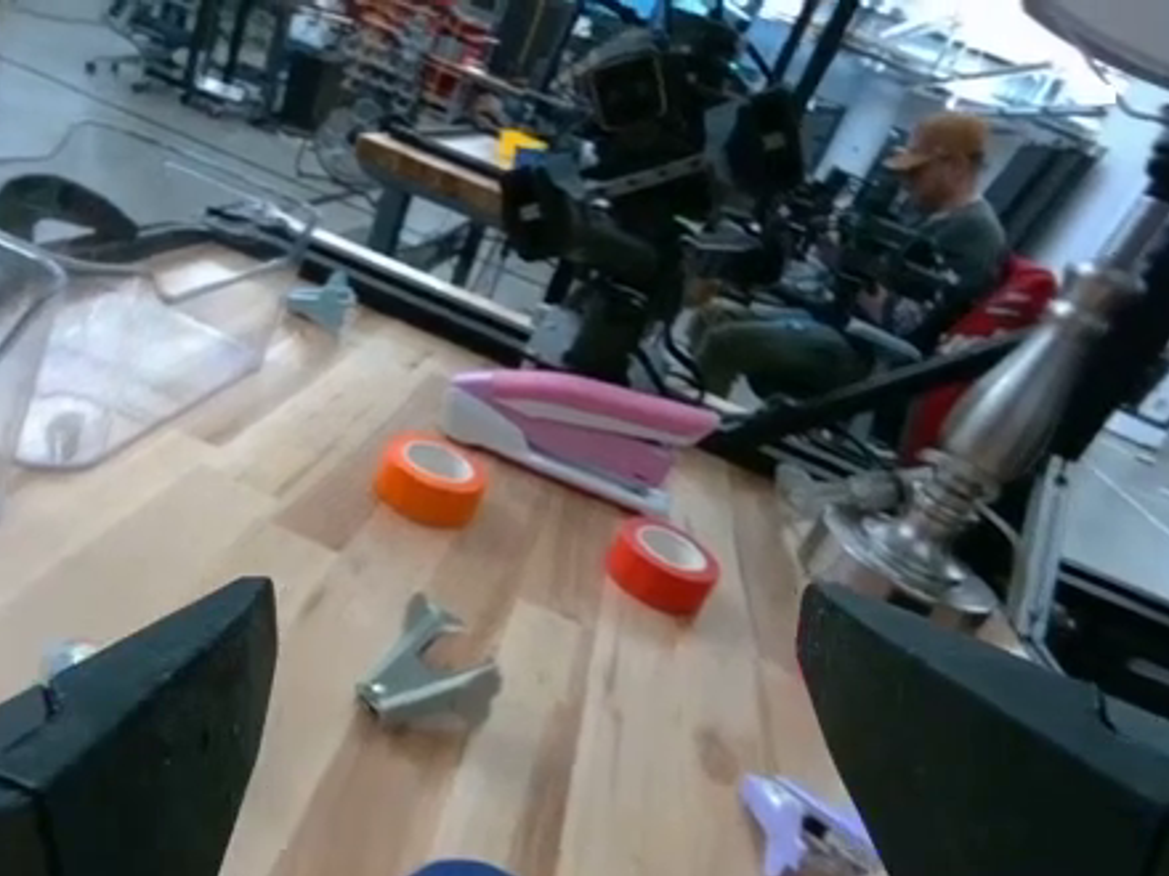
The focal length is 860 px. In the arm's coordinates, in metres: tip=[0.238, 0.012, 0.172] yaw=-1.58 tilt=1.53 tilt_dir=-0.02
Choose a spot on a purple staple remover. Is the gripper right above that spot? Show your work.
Purple staple remover: pixel (814, 834)
Spot straight below the gripper: below the image
Error right in the image ≈ 0.190 m
Error up in the image ≈ 0.167 m
Image right, in the arm's axes = (cos(yaw), sin(yaw)) = (cos(-1.58), sin(-1.58)) = (-0.009, -1.000)
Image up, in the arm's axes = (-sin(yaw), cos(yaw)) = (1.000, -0.009)
Move = error right × image right + error up × image up = 0.190 × (-0.009, -1.000) + 0.167 × (1.000, -0.009) = (0.165, -0.192) m
New position = tip + move = (0.238, 0.012) + (0.165, -0.192) = (0.403, -0.180) m
Length of the move = √(0.165² + (-0.192)²) = 0.253 m
Lined up (within 0.02 m)? 0.253 ≥ 0.02, so no
